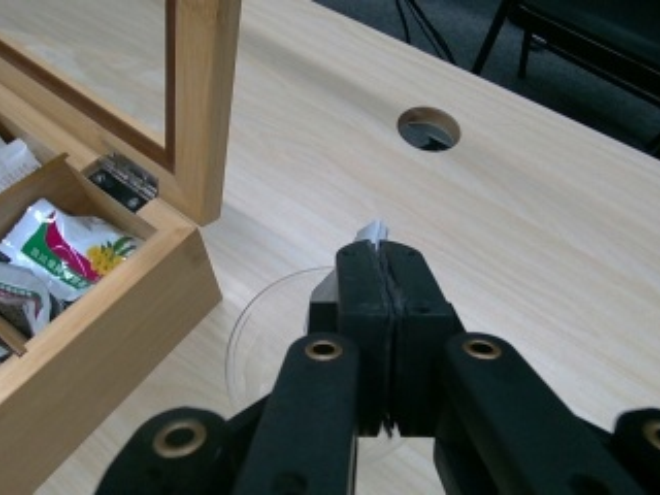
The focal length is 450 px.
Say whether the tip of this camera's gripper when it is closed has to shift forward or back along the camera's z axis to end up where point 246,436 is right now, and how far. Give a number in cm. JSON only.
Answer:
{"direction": "back", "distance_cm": 5.1}

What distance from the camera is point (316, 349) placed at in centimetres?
7.3

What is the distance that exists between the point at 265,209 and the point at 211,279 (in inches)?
3.03

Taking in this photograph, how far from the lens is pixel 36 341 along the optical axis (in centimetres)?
16.8

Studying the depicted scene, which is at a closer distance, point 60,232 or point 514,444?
point 514,444

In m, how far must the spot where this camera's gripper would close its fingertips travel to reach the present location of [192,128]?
0.103

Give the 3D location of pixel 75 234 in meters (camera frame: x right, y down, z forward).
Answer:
(-0.119, -0.006, 0.210)

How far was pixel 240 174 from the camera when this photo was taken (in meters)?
0.314

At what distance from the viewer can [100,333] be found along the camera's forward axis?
7.21 inches

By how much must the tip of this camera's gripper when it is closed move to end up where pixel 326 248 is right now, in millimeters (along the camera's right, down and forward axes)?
(-12, -6, 174)

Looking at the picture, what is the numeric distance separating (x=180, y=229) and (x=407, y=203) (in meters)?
0.164

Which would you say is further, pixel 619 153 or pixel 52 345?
pixel 619 153

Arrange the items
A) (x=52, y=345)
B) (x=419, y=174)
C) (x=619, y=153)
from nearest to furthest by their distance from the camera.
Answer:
(x=52, y=345), (x=419, y=174), (x=619, y=153)

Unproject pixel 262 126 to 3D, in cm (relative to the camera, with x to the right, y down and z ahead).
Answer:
(-5.1, -9.1, 34.0)

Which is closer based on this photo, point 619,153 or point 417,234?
point 417,234

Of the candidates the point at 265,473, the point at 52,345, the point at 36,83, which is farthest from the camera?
the point at 36,83

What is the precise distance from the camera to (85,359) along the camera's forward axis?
18.4 centimetres

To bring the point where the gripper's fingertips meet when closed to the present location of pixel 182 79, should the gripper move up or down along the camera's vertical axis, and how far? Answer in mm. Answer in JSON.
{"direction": "up", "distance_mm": 68}

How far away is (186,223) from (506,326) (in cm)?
18.8

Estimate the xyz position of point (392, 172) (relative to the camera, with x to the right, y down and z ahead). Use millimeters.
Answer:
(45, -54, 323)

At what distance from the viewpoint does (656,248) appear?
0.985ft

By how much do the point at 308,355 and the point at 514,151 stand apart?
32.1cm

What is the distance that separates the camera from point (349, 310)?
0.079m

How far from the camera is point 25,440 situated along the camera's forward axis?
0.181m

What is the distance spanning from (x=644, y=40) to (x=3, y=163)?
0.985 m

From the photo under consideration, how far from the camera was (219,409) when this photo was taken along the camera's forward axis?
23.2 centimetres

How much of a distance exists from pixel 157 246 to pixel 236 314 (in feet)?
0.258
